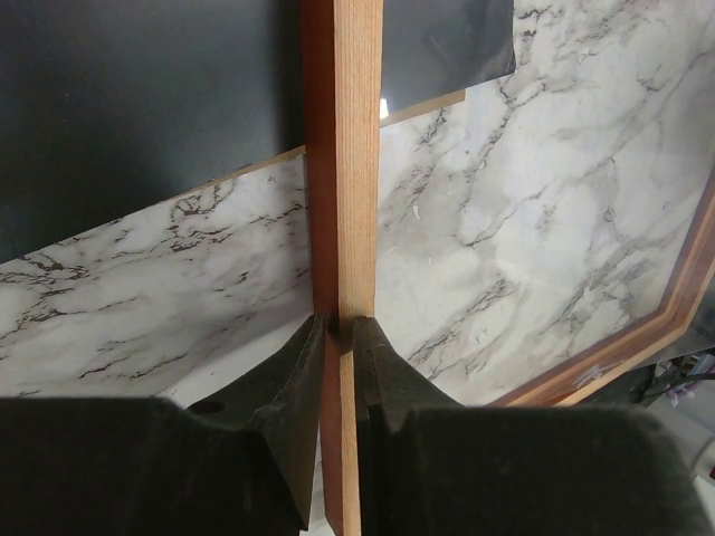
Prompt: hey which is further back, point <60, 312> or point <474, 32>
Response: point <474, 32>

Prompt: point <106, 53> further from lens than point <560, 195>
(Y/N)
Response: N

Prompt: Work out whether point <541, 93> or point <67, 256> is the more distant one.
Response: point <541, 93>

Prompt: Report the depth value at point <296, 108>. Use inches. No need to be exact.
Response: 5 inches

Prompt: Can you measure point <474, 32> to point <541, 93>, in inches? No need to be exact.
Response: 2 inches

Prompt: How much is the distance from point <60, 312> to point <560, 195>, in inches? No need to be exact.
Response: 8 inches

